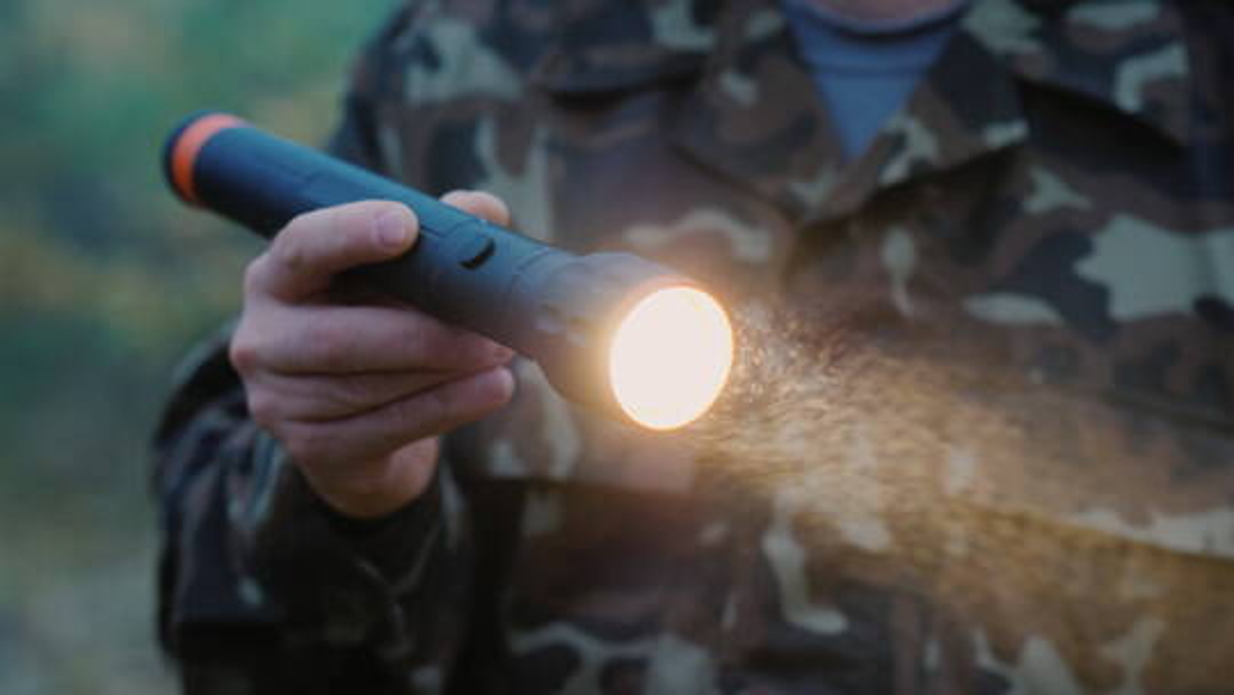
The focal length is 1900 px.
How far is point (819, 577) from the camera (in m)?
0.86
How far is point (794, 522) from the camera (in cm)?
87.5
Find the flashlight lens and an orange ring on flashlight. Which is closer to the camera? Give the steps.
Flashlight lens: at (670, 357), depth: about 57.8 cm
Orange ring on flashlight: at (193, 149), depth: about 77.9 cm
Comparison: 57.8 < 77.9
Closer: flashlight lens
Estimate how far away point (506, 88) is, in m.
1.00
